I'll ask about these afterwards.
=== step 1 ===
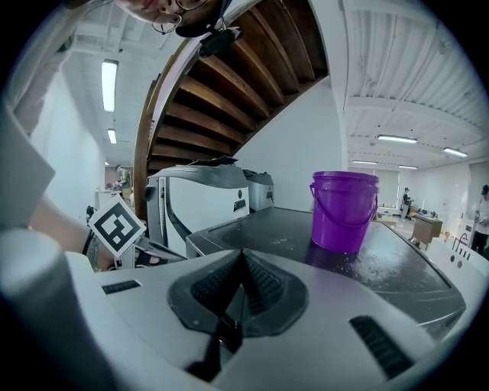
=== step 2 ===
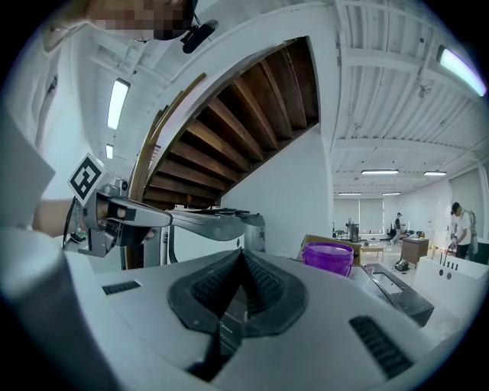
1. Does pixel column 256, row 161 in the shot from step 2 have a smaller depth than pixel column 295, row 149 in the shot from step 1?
nope
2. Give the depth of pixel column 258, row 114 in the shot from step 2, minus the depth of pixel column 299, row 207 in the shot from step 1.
-40.1 cm
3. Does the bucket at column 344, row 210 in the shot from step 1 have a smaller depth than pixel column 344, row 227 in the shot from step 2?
yep
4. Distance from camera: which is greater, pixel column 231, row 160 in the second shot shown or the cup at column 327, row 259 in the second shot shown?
pixel column 231, row 160 in the second shot shown
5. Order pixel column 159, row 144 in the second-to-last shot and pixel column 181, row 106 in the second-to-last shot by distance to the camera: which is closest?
pixel column 181, row 106 in the second-to-last shot
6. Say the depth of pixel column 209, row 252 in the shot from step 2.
53.0 cm
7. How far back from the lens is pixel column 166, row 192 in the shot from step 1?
54.7 cm
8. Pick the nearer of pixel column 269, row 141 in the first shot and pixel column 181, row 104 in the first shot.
pixel column 181, row 104 in the first shot
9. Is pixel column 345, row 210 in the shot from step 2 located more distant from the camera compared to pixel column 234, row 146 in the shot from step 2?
yep
